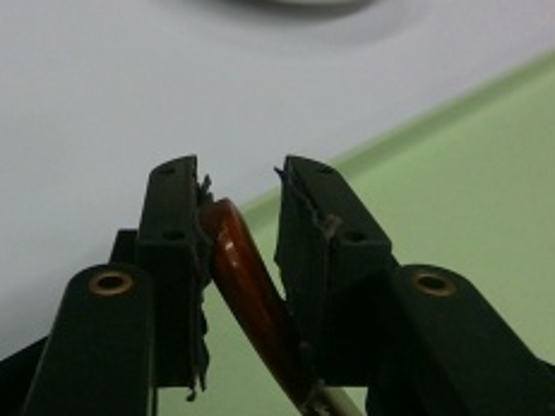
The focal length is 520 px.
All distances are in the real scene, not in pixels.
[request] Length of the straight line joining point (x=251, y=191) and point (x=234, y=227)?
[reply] 13.0 cm
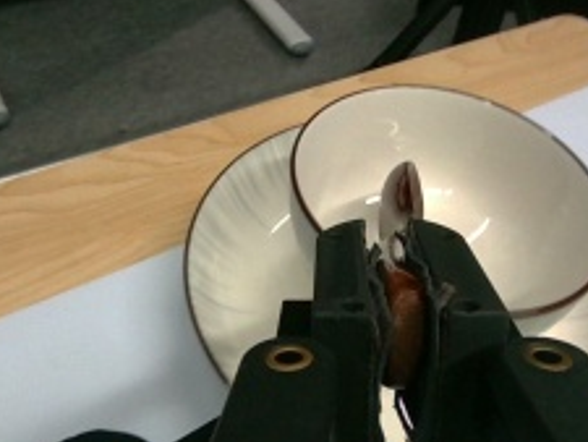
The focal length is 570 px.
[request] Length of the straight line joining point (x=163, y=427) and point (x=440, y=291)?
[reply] 15.1 cm
